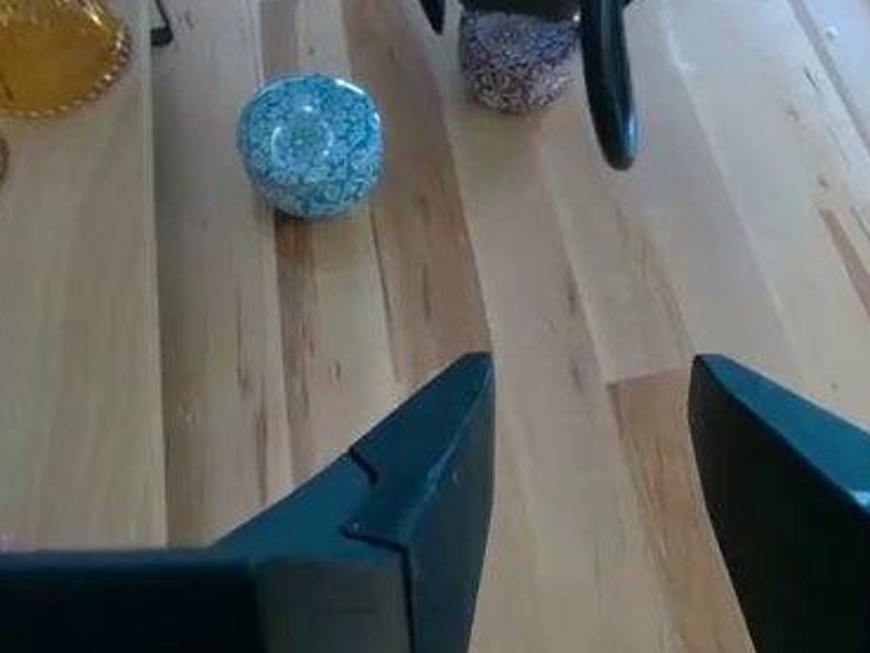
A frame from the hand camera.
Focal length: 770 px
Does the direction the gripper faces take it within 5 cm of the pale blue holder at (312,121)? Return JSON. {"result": false}
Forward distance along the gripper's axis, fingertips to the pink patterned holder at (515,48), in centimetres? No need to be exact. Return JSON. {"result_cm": 29}
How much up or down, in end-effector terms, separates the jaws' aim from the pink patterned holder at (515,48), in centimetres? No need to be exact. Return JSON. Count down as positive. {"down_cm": -2}
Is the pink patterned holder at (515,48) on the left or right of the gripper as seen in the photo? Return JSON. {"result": "left"}
